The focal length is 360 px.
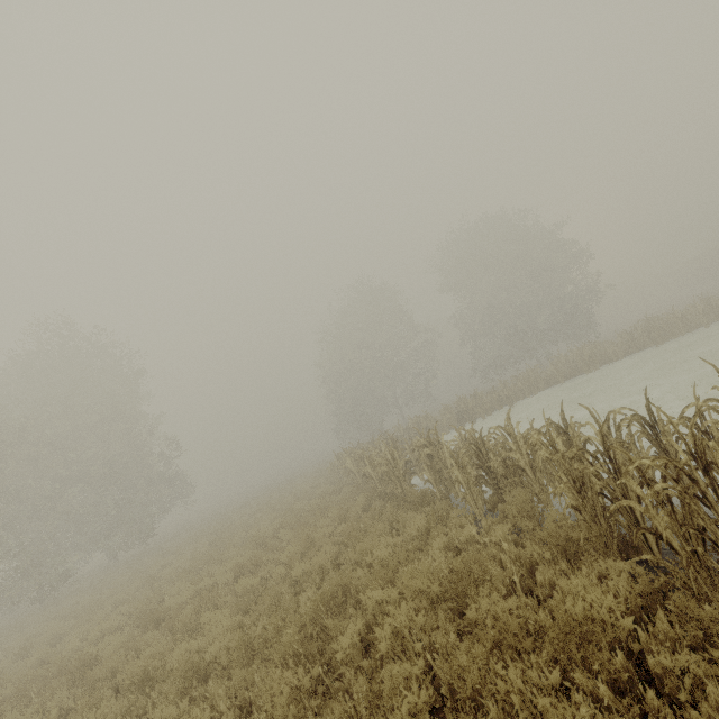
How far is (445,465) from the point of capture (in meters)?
9.86

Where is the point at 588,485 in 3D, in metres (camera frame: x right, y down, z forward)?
(3.04, 1.68, 4.78)

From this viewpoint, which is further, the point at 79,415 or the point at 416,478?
the point at 79,415

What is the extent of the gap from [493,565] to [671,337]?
82.6ft

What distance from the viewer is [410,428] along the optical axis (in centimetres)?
2373

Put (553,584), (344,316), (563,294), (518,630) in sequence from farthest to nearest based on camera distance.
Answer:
(344,316) → (563,294) → (553,584) → (518,630)

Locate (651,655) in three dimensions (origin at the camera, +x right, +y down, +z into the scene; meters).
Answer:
(2.35, 2.39, 2.90)

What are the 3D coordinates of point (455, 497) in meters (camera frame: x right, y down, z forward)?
(2.63, 3.77, 9.84)

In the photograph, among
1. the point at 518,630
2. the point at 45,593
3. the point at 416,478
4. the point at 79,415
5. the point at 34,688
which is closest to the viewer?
the point at 518,630

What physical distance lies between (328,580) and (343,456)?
12606mm

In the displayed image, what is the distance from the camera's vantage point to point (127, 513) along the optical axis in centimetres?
2353

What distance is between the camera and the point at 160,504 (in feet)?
97.2

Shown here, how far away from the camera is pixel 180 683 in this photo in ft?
17.2

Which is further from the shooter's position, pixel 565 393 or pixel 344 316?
pixel 344 316

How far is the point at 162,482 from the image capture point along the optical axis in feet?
90.7

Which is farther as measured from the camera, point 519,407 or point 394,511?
point 519,407

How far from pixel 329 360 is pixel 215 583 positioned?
114 feet

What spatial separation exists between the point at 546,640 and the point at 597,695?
0.51 meters

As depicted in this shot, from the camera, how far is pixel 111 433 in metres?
25.0
